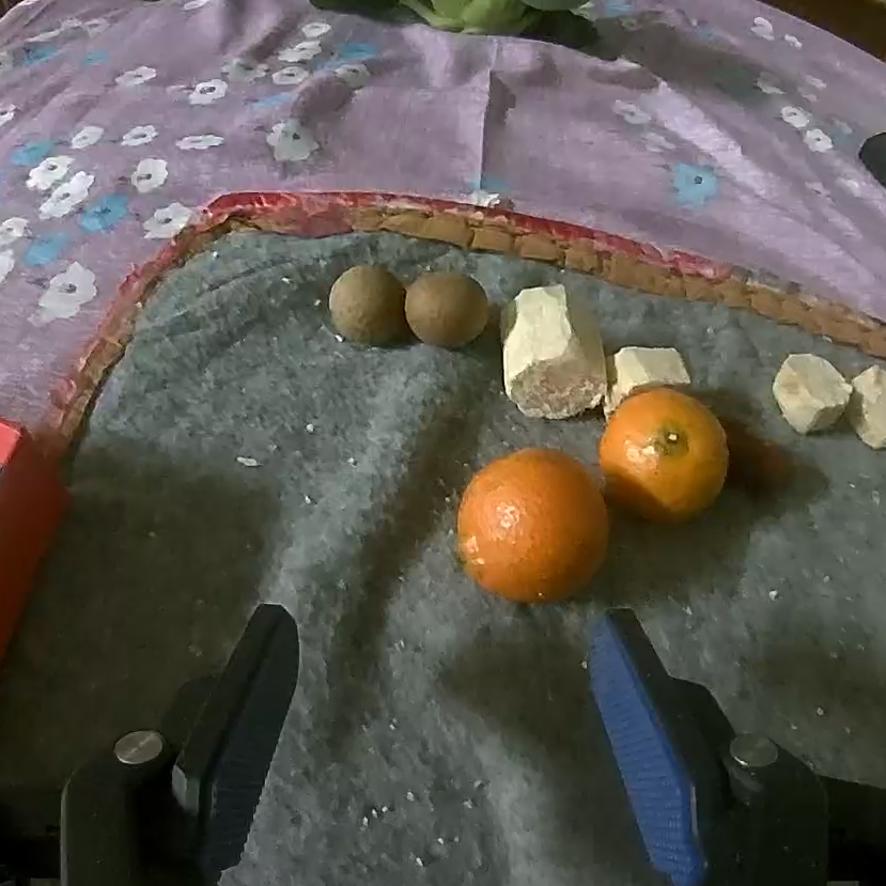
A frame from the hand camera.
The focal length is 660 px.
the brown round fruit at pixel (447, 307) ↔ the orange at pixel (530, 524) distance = 6.7 cm
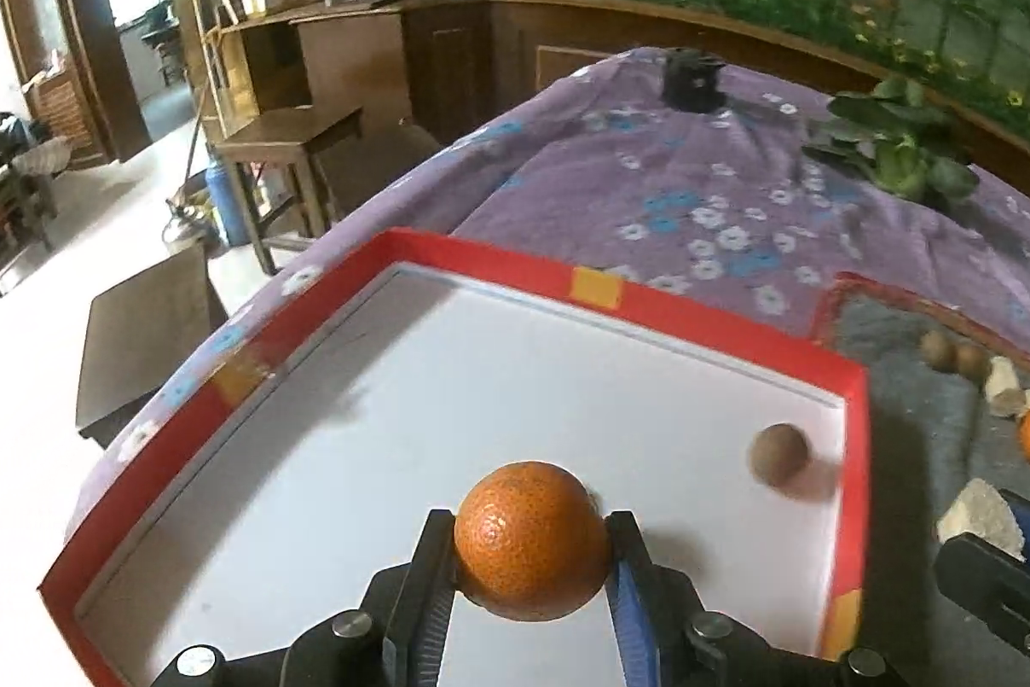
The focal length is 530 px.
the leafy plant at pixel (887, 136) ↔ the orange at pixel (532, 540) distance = 46.9 cm
